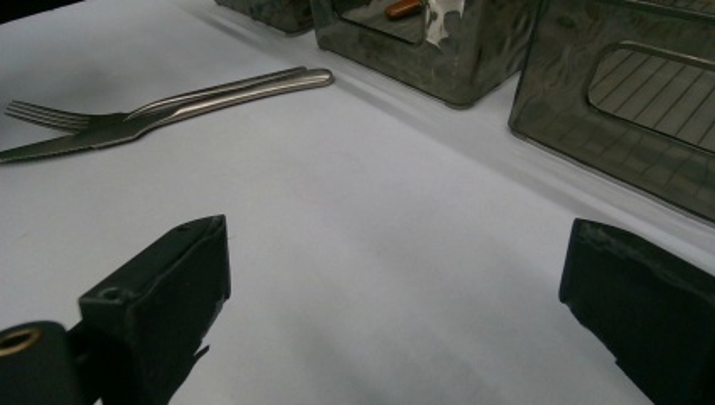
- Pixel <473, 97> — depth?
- Around 22.1 centimeters
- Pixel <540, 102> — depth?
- Around 18.2 centimeters
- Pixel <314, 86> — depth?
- Around 25.8 centimeters
